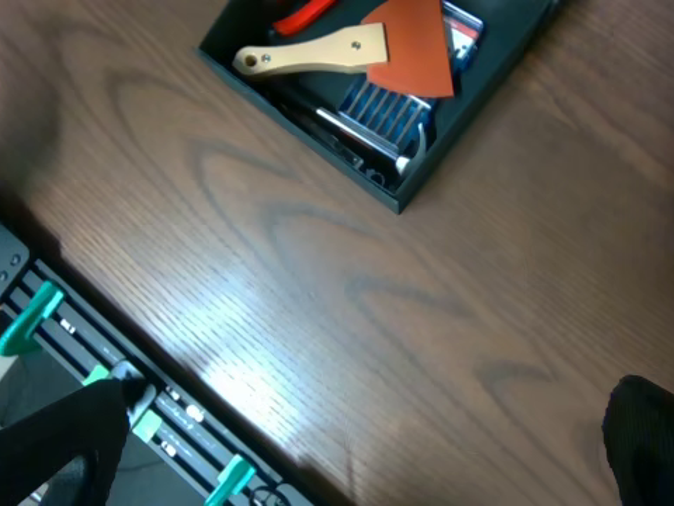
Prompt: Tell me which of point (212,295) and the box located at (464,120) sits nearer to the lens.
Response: the box located at (464,120)

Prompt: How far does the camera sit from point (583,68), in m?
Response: 0.389 metres

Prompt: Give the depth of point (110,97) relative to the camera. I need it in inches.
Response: 17.4 inches

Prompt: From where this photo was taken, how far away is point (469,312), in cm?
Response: 39.2 centimetres

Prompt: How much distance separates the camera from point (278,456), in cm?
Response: 40.7 centimetres

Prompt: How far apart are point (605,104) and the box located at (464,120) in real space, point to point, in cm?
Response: 13.3 centimetres

